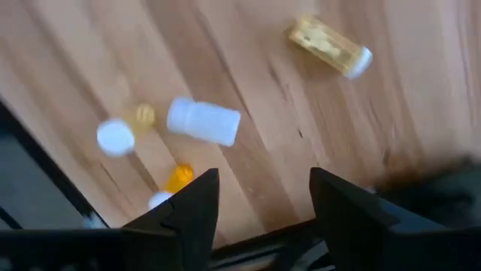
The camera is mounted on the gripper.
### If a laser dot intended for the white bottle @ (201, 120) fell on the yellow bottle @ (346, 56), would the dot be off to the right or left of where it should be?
Right

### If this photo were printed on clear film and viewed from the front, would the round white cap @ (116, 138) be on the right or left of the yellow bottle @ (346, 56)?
Left

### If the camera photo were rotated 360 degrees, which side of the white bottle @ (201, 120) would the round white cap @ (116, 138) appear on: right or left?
Left

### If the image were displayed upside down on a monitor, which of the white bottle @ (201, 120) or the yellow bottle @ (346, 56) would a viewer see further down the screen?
The yellow bottle

